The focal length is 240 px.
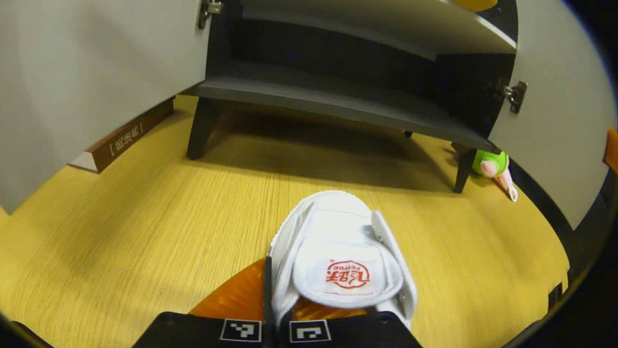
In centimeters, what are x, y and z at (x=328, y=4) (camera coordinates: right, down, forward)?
(4.6, -33.4, 30.2)

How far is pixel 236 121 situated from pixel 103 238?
351mm

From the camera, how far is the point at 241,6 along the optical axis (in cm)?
32.6

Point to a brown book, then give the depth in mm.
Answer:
[123, 138], 261 mm

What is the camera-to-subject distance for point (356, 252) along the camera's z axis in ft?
0.459

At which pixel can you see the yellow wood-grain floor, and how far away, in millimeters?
(126,223), 185 millimeters

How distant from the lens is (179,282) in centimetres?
15.8

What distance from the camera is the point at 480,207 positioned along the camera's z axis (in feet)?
1.145

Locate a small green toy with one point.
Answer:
(494, 164)

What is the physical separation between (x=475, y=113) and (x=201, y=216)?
48.9cm

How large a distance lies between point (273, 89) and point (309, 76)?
151 mm

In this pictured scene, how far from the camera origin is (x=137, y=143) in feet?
0.989

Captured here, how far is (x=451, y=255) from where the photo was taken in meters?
0.245

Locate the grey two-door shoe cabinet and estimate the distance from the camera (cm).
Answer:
[344,103], 26.4 cm

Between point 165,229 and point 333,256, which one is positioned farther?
point 165,229

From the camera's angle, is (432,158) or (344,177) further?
(432,158)

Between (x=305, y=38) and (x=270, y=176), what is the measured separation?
344 millimetres

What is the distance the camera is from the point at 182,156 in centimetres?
30.7

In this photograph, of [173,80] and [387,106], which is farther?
[387,106]

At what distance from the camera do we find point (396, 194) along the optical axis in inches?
13.24

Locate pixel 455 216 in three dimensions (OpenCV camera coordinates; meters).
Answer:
(0.236, 0.080, 0.314)
